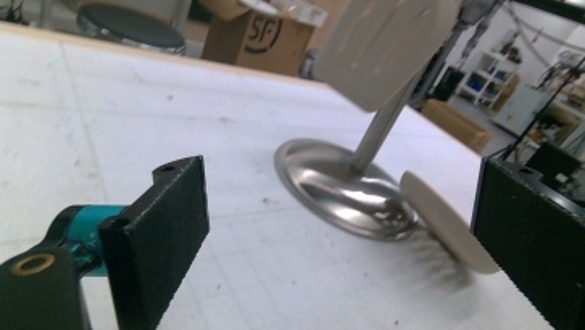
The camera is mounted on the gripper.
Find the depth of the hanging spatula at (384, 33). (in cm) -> 21.5 centimetres
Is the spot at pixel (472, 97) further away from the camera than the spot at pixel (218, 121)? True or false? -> true
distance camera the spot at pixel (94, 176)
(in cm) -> 21.6 centimetres
